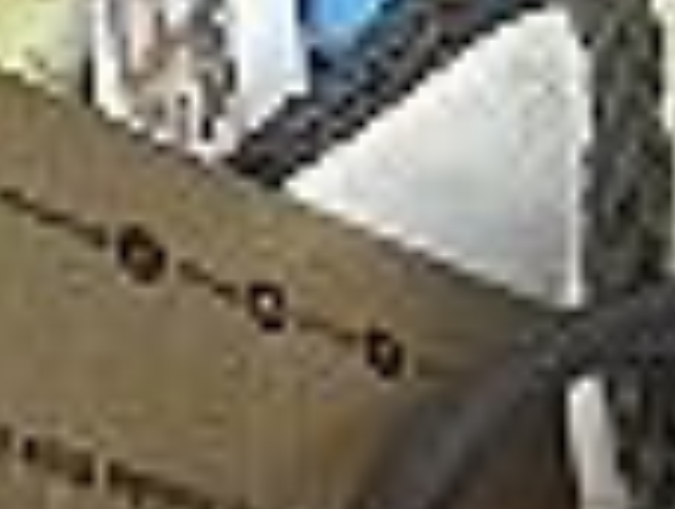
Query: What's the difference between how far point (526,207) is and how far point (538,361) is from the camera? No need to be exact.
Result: Roughly 12cm.
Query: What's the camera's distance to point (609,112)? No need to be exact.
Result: Roughly 18cm.
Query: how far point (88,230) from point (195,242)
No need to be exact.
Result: Roughly 2cm.
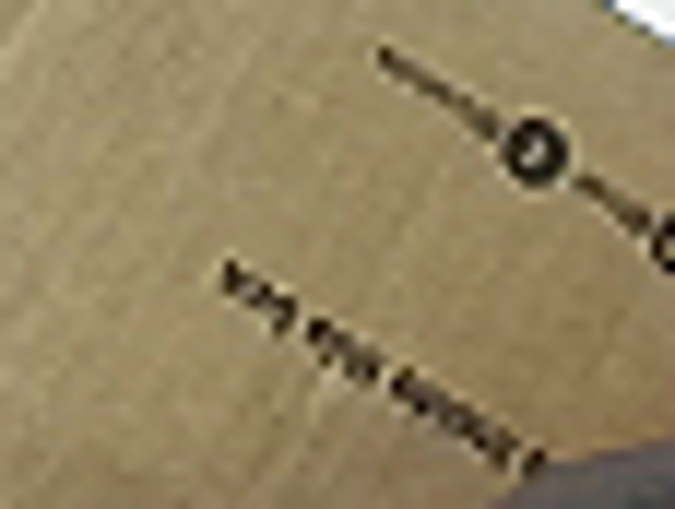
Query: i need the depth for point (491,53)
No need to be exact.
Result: Roughly 16cm.
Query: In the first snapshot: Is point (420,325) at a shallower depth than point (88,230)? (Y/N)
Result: N.
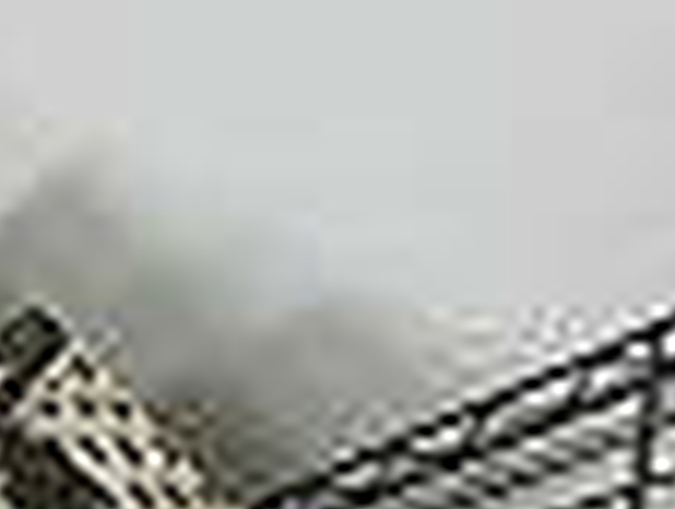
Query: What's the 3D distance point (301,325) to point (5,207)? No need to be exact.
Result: Roughly 20cm.
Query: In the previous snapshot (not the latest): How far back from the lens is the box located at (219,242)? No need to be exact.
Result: Roughly 15cm.
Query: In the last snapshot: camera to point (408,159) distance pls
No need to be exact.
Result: Roughly 52cm.
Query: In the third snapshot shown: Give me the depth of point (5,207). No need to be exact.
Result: Roughly 62cm.
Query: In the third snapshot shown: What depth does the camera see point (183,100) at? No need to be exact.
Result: Roughly 55cm.
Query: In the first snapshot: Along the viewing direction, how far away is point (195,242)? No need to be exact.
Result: Roughly 20cm.
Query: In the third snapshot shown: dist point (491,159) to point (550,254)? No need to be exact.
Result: Roughly 5cm.
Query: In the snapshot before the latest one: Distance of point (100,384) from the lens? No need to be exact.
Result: Roughly 14cm.
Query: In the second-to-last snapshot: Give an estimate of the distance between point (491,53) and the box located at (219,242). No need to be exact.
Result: Roughly 5cm.
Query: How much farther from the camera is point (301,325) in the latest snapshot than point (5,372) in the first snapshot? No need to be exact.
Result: 42cm.
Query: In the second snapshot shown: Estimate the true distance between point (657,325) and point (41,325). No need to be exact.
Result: Roughly 9cm.
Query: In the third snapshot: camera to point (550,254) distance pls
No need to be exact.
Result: Roughly 52cm.
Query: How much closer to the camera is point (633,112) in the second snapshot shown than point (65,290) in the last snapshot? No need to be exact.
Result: 47cm.
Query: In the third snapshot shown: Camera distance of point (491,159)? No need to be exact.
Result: Roughly 51cm.
